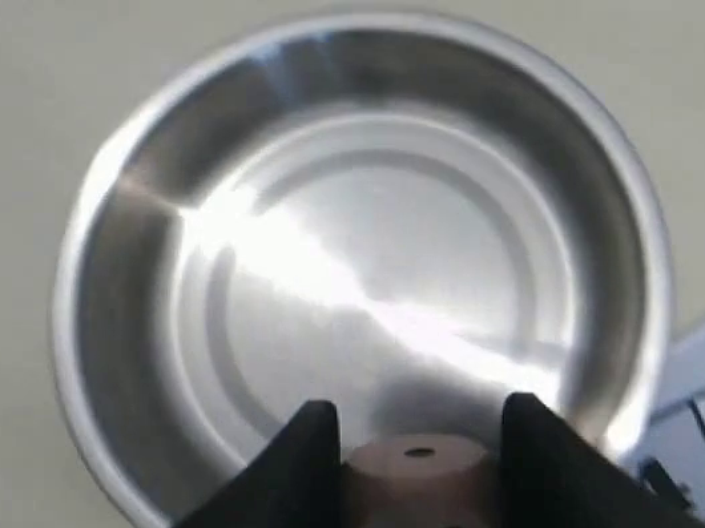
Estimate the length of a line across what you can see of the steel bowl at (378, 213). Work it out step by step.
Actual span ≈ 17.6 cm
Opposite edges: (54, 304), (658, 206)
Apparent span = √((658 - 54)² + (304 - 206)²) = 612 px
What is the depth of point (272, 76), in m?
0.204
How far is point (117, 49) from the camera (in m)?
0.245
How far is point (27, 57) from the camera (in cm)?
24.7
